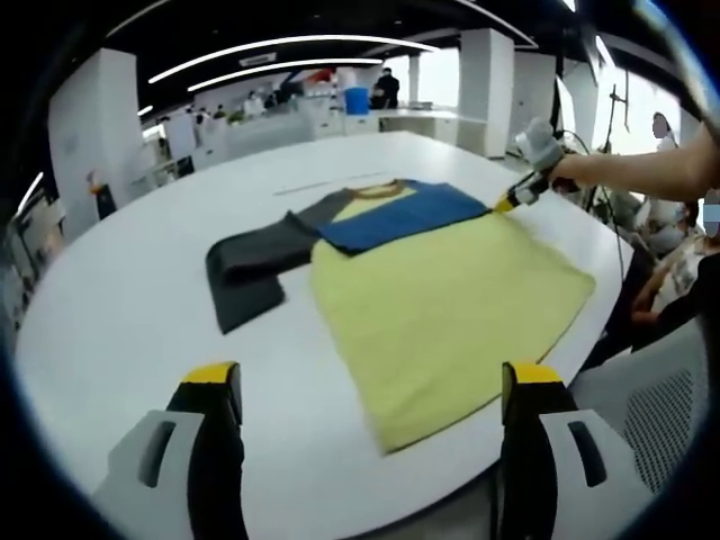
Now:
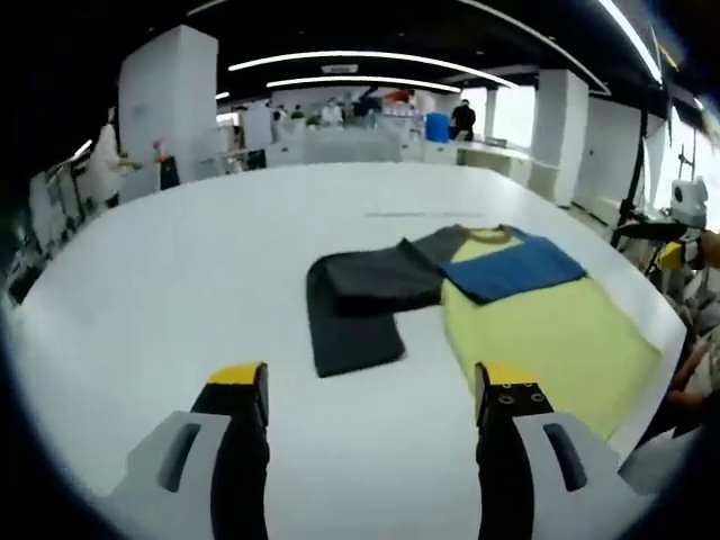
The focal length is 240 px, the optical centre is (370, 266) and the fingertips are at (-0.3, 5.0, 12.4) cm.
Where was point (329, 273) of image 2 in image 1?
[220, 254]
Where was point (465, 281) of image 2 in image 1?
[338, 238]
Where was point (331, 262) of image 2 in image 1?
[223, 245]
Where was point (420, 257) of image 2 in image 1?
[300, 224]
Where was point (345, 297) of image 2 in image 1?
[228, 271]
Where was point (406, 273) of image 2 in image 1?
[285, 241]
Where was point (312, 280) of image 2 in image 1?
[211, 262]
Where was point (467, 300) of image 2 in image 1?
[338, 254]
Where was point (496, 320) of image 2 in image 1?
[371, 265]
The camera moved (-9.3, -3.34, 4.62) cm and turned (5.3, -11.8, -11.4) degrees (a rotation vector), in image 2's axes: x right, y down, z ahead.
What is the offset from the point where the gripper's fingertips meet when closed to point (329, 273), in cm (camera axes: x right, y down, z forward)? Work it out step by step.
Same point in image 1: (220, 254)
Lens distortion: too large to triangulate
Estimated depth ≈ 31.2 cm
Right of the camera = (x - centre x) · depth / focal length = (329 - 370) · 31.2 / 240 = -5.3 cm
Down from the camera = (y - centre y) · depth / focal length = (273 - 266) · 31.2 / 240 = 0.9 cm
From the fingertips = (right, down, depth) - fingertips = (-5.3, 0.9, 31.2) - (-0.3, 5.0, 12.4) = (-5.0, -4.1, 18.8) cm
Would the fingertips close on that exact spot? no
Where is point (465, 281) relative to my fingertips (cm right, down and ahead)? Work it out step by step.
Same point in image 1: (338, 238)
Lens distortion: too large to triangulate
Estimated depth ≈ 31.2 cm
Right of the camera ≈ 13.1 cm
Down from the camera ≈ 2.1 cm
From the fingertips = (right, down, depth) - fingertips = (13.1, 2.1, 31.2) - (-0.3, 5.0, 12.4) = (13.4, -2.9, 18.8) cm
Would the fingertips close on that exact spot? no
